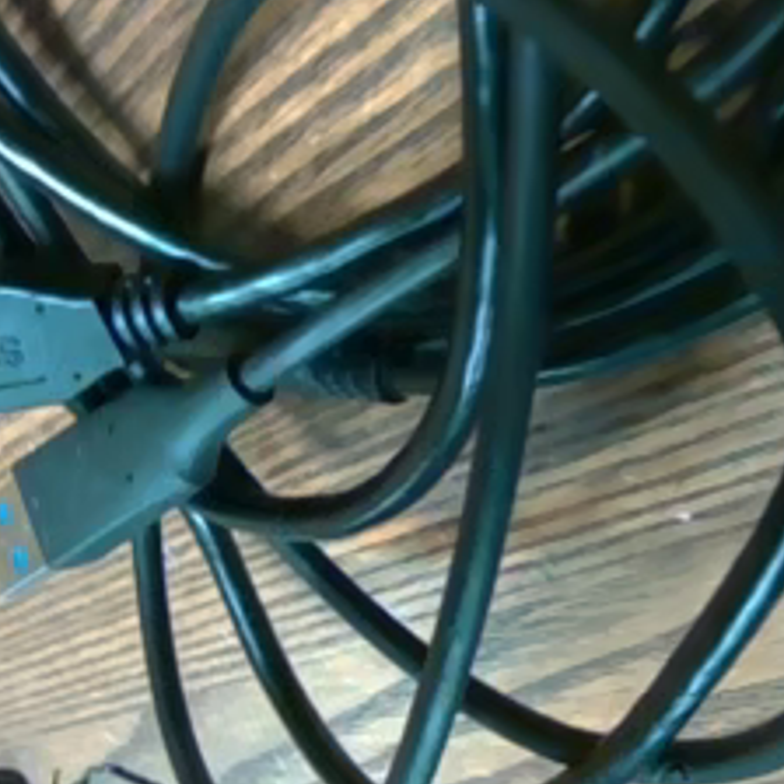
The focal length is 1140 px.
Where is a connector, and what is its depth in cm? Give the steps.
Pixel: (127, 460)
Edges: (78, 422), (149, 522)
Size in pixels = sqrt((149 - 78)**2 + (522 - 422)**2) = 123 px
True size ~ 1.3 cm
Distance = focal length * true size / size in pixels = 1140 * 1.3 / 123 = 12.0 cm
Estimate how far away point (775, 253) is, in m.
0.071
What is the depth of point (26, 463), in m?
0.127
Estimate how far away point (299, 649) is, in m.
0.185
